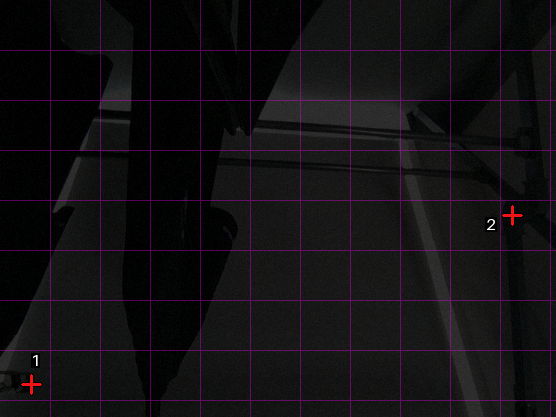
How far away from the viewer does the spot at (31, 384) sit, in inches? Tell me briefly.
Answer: 22.8 in.
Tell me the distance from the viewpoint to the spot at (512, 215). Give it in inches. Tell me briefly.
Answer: It's roughly 40.1 in from the lens.
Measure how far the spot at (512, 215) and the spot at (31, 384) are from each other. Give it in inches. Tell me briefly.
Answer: Approximately 48.3 in.
